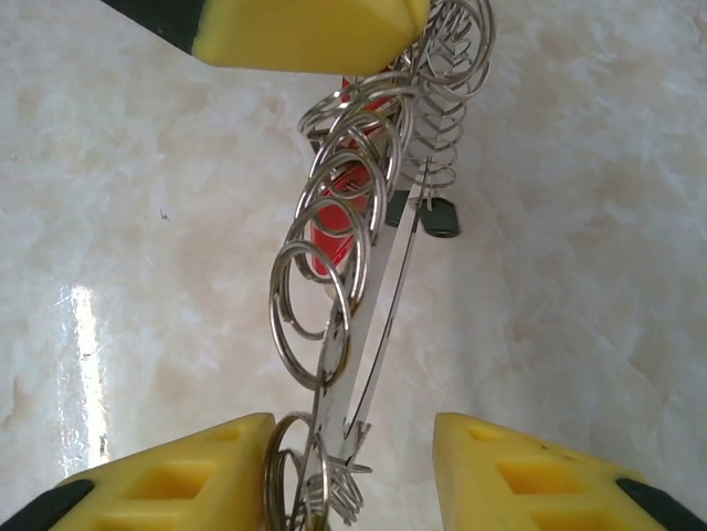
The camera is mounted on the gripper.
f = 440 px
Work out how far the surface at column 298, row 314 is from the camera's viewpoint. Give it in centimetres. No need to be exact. It's roughly 26 centimetres from the lens.
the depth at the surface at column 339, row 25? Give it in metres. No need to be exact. Approximately 0.07 metres.
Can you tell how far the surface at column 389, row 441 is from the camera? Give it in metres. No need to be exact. I'd estimate 0.25 metres.
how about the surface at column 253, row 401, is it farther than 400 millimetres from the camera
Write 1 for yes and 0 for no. 0
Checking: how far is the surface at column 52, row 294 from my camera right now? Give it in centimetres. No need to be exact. Its depth is about 25 centimetres.
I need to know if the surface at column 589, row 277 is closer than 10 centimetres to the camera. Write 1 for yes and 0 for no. 0
